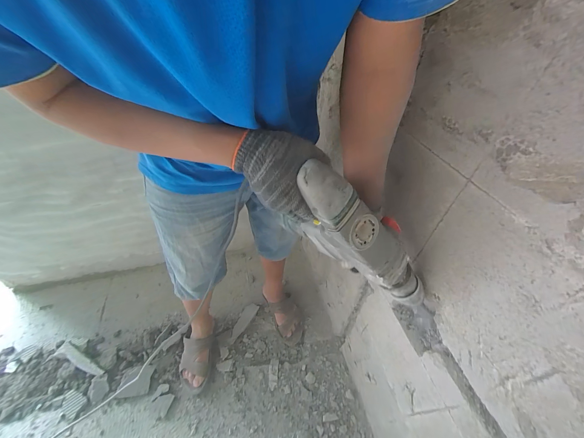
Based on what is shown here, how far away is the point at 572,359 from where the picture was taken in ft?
0.85

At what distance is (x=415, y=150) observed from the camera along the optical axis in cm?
43.3

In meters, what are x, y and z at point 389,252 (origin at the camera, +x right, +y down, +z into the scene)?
(0.140, 0.048, 0.359)

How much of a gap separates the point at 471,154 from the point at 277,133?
0.26 m

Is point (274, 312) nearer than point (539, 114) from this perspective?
No

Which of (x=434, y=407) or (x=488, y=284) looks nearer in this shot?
(x=488, y=284)

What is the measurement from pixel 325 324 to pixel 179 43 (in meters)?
1.05

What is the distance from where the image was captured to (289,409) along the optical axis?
32.00 inches

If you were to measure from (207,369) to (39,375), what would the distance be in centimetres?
54.7

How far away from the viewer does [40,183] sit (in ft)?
2.32

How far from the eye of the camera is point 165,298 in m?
1.08

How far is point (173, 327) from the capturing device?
38.80 inches

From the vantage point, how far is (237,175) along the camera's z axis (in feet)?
1.47

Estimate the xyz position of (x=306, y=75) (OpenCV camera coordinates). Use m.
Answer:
(0.016, -0.156, 0.268)

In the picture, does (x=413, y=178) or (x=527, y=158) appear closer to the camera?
(x=527, y=158)

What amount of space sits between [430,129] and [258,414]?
937 millimetres

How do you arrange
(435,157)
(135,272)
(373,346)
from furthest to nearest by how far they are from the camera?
1. (135,272)
2. (373,346)
3. (435,157)

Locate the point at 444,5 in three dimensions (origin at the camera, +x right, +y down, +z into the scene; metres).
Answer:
(0.131, -0.184, 0.214)

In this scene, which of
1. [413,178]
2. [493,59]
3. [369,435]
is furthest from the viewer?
[369,435]

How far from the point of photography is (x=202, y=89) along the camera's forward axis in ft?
0.68

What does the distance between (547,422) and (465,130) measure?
0.37 m

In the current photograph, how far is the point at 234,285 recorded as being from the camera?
3.679 ft

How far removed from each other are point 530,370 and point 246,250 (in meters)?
1.06
